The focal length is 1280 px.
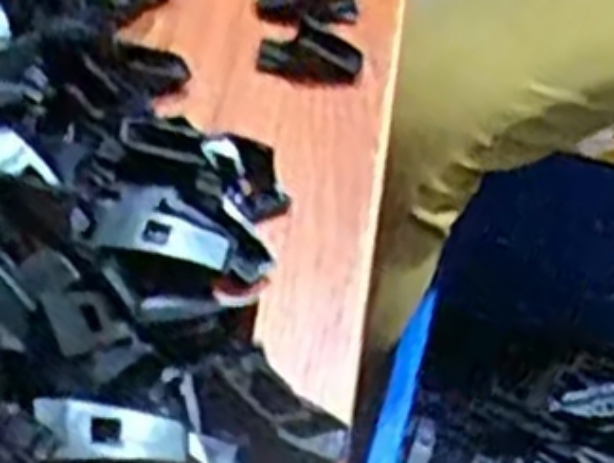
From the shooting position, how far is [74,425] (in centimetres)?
32.2

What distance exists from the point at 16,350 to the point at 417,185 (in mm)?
432

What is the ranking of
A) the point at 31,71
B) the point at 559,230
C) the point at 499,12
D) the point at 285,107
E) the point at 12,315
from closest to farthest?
the point at 12,315 → the point at 31,71 → the point at 285,107 → the point at 499,12 → the point at 559,230

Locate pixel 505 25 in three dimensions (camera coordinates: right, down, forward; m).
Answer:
(0.115, -0.120, 0.770)

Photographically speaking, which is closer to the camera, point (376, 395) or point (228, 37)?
point (228, 37)

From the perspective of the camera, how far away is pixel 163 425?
1.096ft

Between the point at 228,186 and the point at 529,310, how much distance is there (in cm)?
61.0

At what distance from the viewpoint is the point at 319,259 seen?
1.447ft

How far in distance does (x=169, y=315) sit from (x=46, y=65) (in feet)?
0.378

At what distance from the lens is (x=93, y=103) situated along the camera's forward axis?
1.476ft

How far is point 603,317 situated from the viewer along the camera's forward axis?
1.025 meters

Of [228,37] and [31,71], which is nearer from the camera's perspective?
[31,71]

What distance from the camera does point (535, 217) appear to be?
3.195 feet

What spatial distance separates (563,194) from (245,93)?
0.511m

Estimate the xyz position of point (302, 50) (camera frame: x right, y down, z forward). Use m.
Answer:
(-0.002, -0.071, 0.510)

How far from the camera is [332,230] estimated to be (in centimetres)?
44.9

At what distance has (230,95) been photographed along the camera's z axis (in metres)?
0.497

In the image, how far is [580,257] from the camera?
0.995 metres

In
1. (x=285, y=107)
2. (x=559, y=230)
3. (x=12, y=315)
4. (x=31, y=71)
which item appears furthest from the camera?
(x=559, y=230)

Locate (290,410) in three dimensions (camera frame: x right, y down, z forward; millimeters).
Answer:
(-5, 52, 370)

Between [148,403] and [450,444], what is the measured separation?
1.799 ft

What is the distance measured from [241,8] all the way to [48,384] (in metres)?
0.245

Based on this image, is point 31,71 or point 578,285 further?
point 578,285
